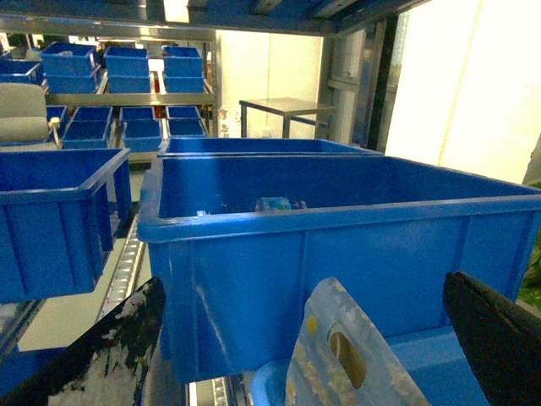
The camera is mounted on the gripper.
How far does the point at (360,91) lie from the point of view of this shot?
854 millimeters
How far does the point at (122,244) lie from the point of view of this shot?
771 millimeters
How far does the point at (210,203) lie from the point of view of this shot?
623 millimeters
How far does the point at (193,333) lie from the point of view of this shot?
305 millimeters
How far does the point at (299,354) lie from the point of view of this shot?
257 millimeters
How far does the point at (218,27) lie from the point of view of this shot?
793 millimeters
